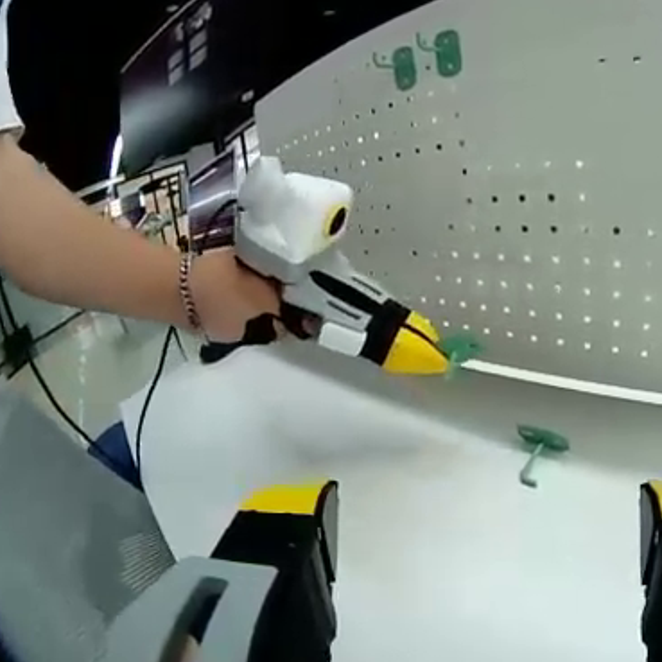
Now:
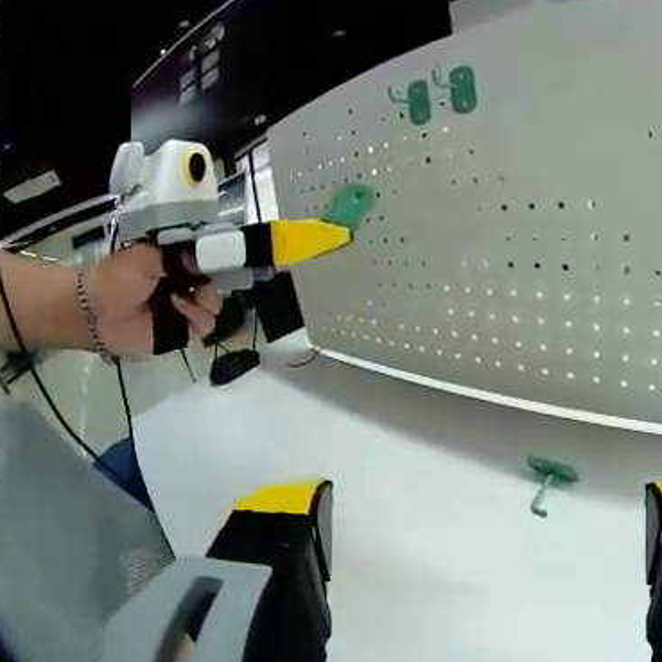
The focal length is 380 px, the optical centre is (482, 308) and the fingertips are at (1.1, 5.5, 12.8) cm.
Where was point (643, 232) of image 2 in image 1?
[633, 193]
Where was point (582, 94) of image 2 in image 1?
[569, 54]
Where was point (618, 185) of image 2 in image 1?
[606, 145]
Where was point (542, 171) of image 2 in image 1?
[529, 135]
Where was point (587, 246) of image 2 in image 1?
[575, 207]
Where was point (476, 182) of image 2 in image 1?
[462, 145]
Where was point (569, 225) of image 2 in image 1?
[557, 185]
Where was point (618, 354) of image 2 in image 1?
[608, 319]
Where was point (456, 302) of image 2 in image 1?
[444, 268]
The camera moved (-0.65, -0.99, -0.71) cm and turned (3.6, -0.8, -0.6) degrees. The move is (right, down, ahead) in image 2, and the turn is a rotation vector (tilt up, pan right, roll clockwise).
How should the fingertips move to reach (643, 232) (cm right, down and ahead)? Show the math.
Match in image 1: (633, 193)
Lens distortion: too large to triangulate
Estimated depth ~ 26.5 cm
Right of the camera ~ 12.1 cm
Down from the camera ~ -5.7 cm
From the fingertips = (right, down, depth) - fingertips = (12.1, -5.7, 26.5) - (1.1, 5.5, 12.8) = (11.0, -11.2, 13.7) cm
Would closing now pinch that exact spot? no
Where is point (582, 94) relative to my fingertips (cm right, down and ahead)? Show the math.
Match in image 1: (569, 54)
Lens distortion: too large to triangulate
Estimated depth ~ 24.8 cm
Right of the camera ~ 7.5 cm
Down from the camera ~ -16.2 cm
From the fingertips = (right, down, depth) - fingertips = (7.5, -16.2, 24.8) - (1.1, 5.5, 12.8) = (6.4, -21.7, 12.0) cm
Would closing now pinch that exact spot? no
